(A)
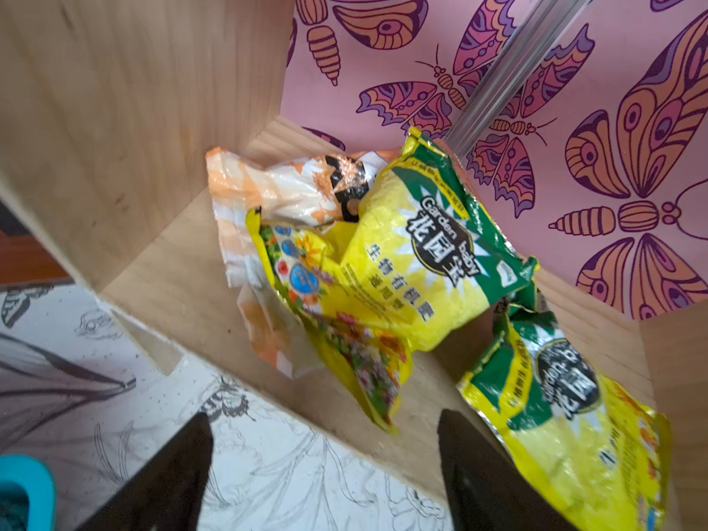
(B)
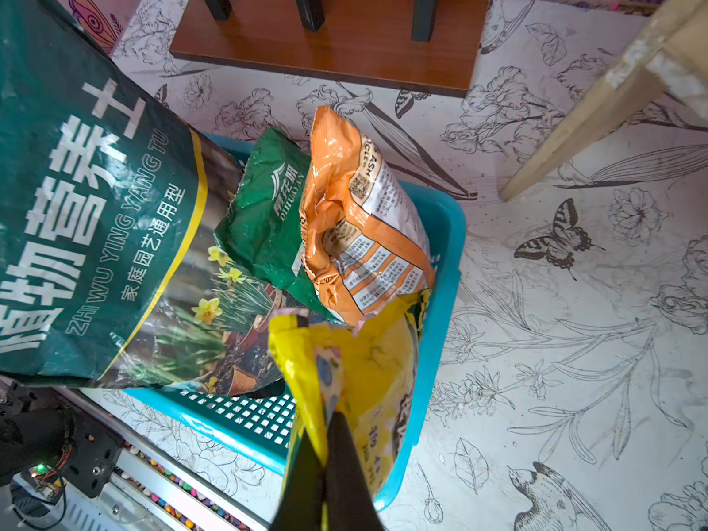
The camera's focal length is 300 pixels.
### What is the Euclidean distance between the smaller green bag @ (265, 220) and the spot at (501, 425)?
~12.5 inches

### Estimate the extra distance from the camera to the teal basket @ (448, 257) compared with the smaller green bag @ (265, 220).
~1.6 inches

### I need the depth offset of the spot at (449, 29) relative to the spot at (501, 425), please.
~2.9 inches

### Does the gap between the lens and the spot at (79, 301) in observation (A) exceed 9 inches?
Yes

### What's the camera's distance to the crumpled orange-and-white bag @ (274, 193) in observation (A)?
~6.9 inches

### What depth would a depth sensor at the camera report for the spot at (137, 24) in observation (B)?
~19.1 inches

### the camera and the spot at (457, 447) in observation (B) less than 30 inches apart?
Yes

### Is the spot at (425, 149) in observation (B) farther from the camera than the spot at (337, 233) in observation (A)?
Yes

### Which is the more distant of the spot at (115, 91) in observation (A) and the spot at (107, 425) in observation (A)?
The spot at (107, 425) in observation (A)

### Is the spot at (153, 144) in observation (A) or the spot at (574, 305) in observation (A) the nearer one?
The spot at (153, 144) in observation (A)

